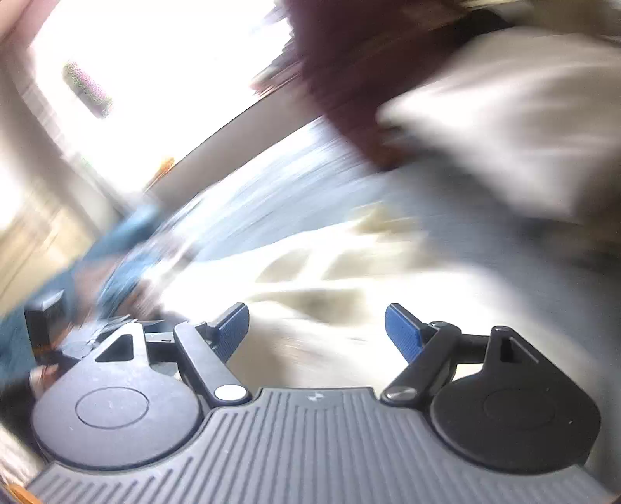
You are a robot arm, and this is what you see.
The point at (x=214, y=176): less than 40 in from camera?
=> No
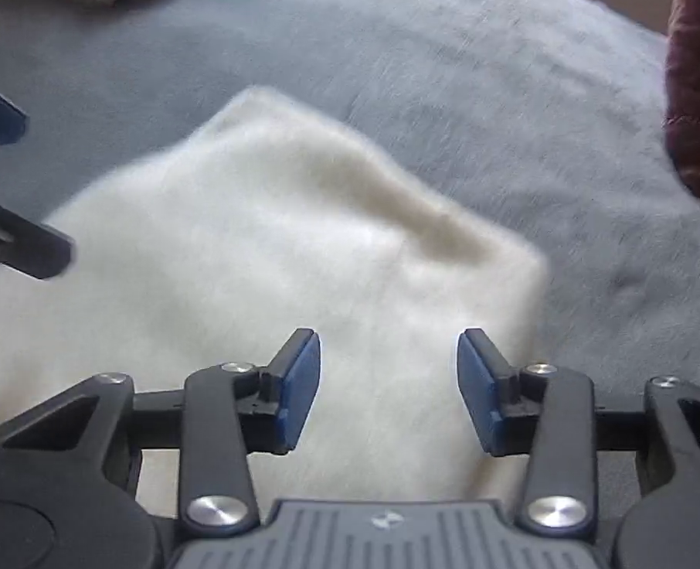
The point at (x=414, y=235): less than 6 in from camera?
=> No
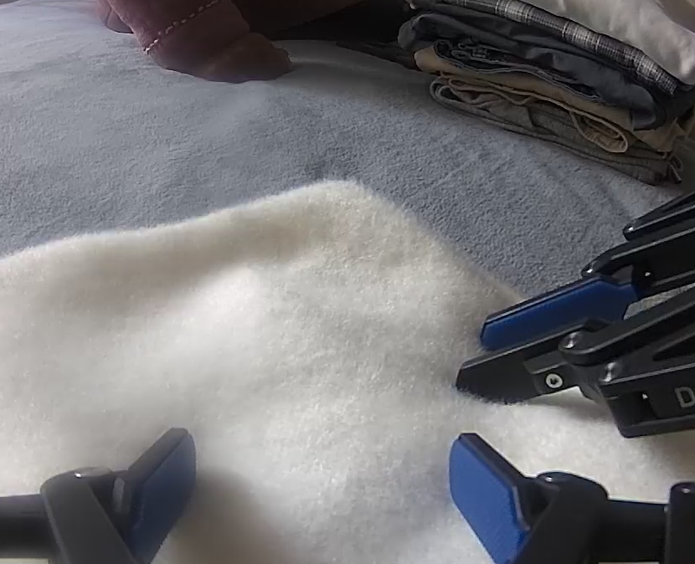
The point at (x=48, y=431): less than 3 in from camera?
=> No
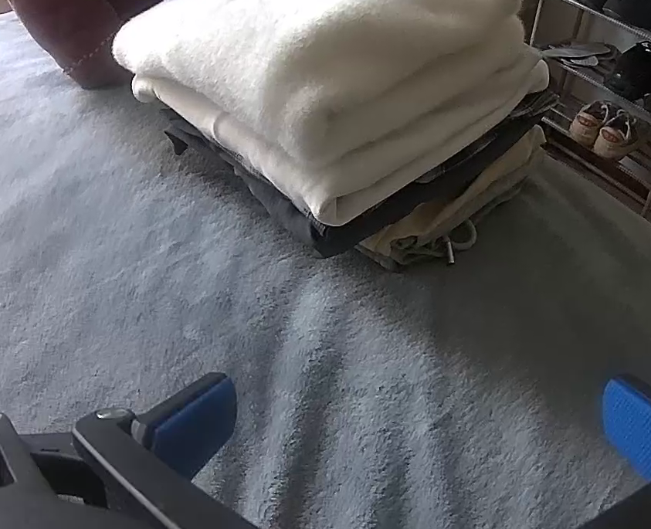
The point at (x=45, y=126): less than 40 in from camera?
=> Yes
